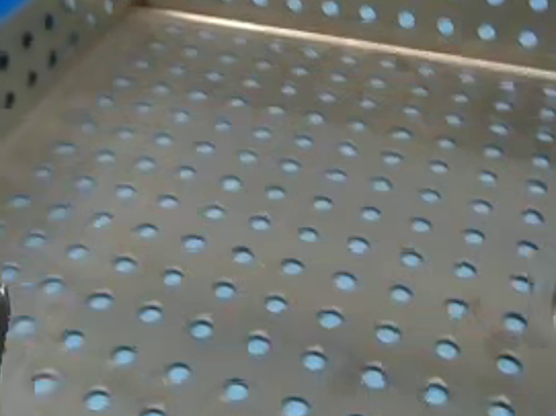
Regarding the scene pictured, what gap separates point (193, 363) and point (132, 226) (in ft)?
0.203

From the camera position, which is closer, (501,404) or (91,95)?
(501,404)

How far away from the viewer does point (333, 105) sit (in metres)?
0.324

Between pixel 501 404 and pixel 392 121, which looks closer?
pixel 501 404

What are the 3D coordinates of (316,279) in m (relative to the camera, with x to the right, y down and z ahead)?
(0.011, 0.022, 0.250)

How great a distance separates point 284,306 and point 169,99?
0.385 ft

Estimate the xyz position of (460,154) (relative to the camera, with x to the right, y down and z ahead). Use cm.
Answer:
(6.4, -1.9, 30.1)

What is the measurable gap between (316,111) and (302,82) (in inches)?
0.86

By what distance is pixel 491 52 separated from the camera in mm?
353

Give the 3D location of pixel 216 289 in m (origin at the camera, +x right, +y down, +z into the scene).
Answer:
(-0.019, 0.025, 0.246)

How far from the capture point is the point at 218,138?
303 millimetres

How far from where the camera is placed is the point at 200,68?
34.2 centimetres

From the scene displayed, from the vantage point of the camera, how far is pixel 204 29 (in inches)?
14.45

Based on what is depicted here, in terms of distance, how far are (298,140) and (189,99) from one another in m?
0.049

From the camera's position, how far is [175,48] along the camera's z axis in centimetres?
35.5

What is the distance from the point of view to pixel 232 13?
1.232 feet

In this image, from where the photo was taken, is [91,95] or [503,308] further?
[91,95]

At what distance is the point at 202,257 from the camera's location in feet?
0.835

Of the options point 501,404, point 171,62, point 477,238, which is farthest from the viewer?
point 171,62

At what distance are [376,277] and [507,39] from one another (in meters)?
0.147

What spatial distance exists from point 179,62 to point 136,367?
164 mm

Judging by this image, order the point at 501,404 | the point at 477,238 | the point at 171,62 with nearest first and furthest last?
1. the point at 501,404
2. the point at 477,238
3. the point at 171,62

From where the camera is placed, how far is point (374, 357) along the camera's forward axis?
0.227 metres
